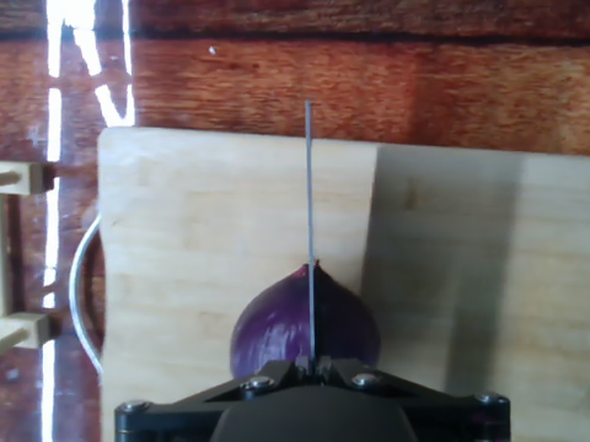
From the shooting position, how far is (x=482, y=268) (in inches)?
13.15

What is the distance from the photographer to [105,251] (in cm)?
38.2

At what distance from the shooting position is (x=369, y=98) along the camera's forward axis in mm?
348

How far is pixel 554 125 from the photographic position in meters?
0.329

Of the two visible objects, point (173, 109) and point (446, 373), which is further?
point (173, 109)

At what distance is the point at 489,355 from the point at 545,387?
3.9cm

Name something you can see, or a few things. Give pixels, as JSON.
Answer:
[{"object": "blade", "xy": [310, 199]}]

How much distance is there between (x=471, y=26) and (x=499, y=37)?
18mm

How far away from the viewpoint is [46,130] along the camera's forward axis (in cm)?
39.4

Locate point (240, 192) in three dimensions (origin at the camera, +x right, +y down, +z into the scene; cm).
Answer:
(-3.5, -1.8, 35.6)

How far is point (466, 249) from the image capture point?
33.4 cm

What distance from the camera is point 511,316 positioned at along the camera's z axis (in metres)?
0.335

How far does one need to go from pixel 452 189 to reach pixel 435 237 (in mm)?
31

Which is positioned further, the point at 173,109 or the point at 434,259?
the point at 173,109

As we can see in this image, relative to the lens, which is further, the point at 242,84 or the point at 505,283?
the point at 242,84

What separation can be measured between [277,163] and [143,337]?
6.02 inches

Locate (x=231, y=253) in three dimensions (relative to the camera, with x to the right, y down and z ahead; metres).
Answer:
(-0.041, 0.021, 0.364)

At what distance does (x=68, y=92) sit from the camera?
0.386 meters
